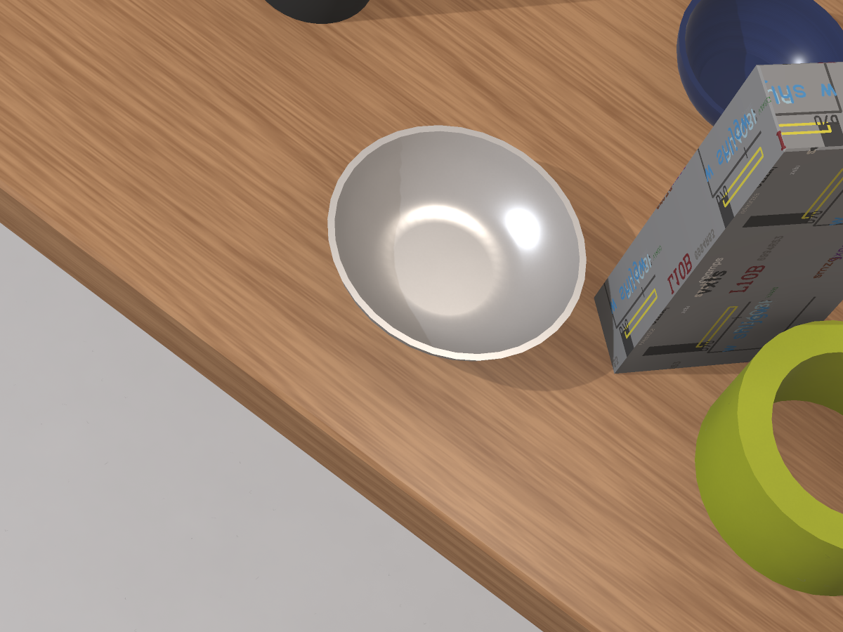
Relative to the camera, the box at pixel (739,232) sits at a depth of 0.83 meters.
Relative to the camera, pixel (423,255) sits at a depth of 0.94 meters.
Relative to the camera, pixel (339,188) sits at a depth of 0.91 meters.
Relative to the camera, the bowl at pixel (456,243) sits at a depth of 0.94 meters.
